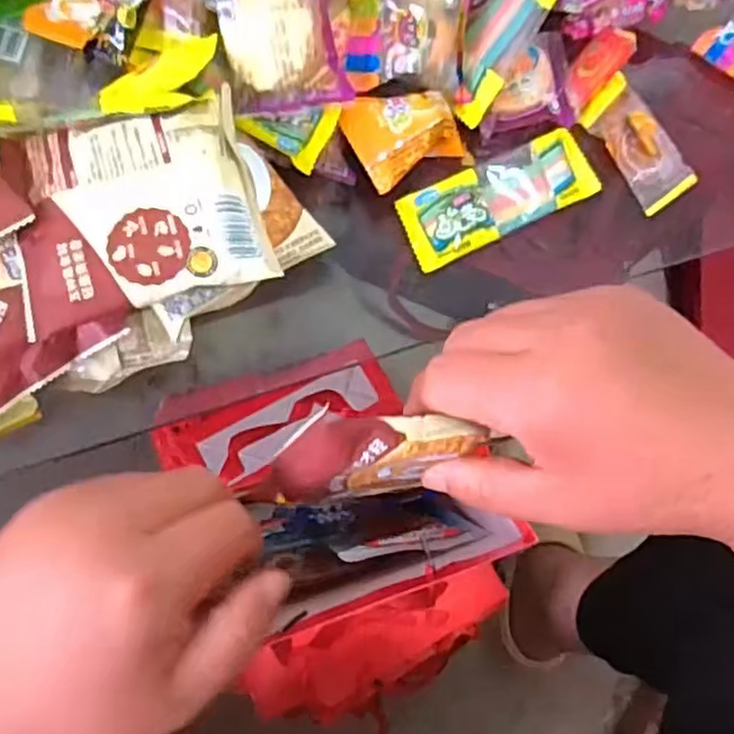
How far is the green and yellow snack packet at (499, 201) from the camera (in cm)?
34.9
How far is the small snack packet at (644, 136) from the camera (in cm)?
35.8
